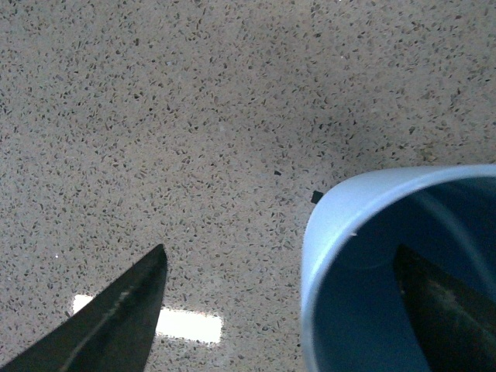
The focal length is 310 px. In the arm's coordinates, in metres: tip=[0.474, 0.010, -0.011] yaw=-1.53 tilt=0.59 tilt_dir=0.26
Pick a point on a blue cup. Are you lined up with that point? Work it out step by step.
Blue cup: at (325, 256)
Where the gripper would land: (279, 235)
Offset right in the picture ≈ 0.012 m
Offset up in the picture ≈ 0.006 m (measured parallel to the ground, though from here the point appears below the landing spot)
Picture right, in the arm's axes = (cos(yaw), sin(yaw)) = (cos(-1.53), sin(-1.53)) = (0.041, -0.999)
Picture up, in the arm's axes = (-sin(yaw), cos(yaw)) = (0.999, 0.041)
Move = offset right × picture right + offset up × picture up = 0.012 × (0.041, -0.999) + 0.006 × (0.999, 0.041) = (0.006, -0.012) m
Goal = tip + move = (0.474, 0.010) + (0.006, -0.012) = (0.480, -0.002) m
Length of the move = √(0.006² + (-0.012)²) = 0.013 m
Lined up (within 0.02 m)? 0.013 < 0.02, so yes
